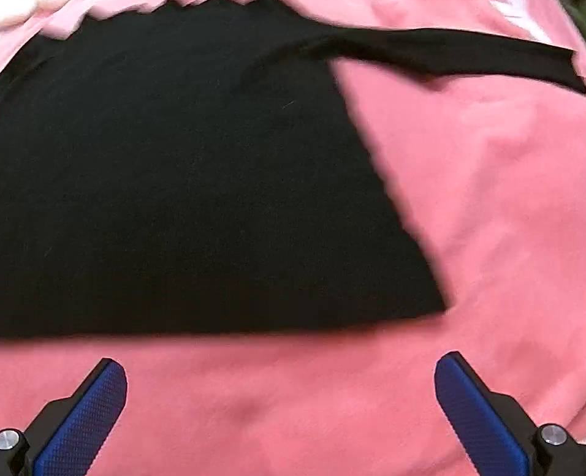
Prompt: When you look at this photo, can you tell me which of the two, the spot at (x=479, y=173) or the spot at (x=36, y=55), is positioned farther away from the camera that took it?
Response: the spot at (x=36, y=55)

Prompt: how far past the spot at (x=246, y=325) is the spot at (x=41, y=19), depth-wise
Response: 17.8 inches

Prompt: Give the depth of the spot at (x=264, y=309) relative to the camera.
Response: 8.5 inches

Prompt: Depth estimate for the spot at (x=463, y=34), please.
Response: 16.7 inches

